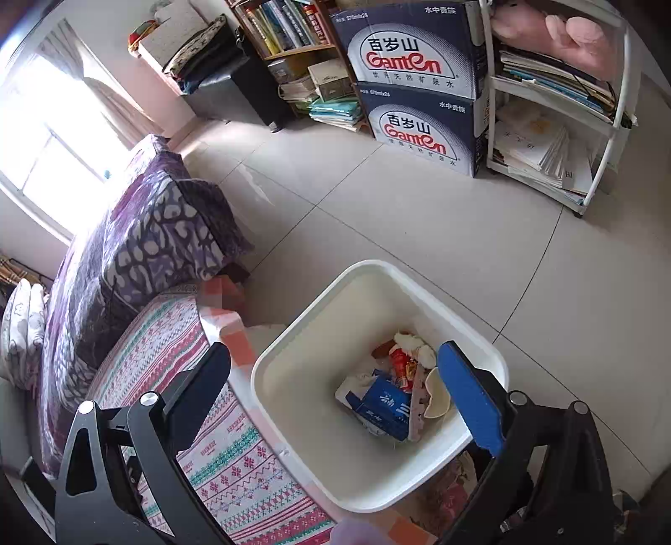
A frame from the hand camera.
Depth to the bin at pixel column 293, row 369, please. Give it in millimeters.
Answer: 320 mm
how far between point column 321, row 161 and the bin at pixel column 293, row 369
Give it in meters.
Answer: 0.734 m
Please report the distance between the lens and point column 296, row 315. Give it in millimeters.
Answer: 610 mm
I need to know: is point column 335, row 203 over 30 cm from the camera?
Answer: Yep
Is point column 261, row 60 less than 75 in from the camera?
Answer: Yep
